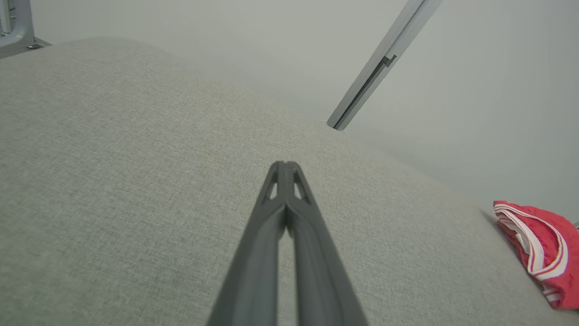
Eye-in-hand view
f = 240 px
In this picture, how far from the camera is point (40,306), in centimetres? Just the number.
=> 12.3
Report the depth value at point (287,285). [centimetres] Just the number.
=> 18.6
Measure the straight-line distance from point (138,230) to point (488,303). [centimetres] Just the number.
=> 38.0
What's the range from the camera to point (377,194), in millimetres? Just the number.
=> 331
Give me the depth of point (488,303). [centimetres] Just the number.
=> 27.3
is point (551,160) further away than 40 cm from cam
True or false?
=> true
